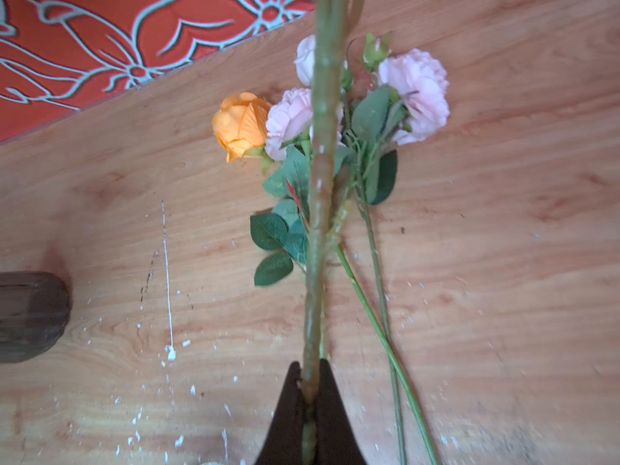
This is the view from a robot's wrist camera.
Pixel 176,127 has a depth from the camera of 13.9 in.
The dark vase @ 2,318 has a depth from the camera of 11.5 in.
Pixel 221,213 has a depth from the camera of 11.9 in.
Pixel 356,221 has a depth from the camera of 9.9 in.
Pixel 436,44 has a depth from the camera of 10.3 in.
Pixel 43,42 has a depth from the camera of 13.9 in.
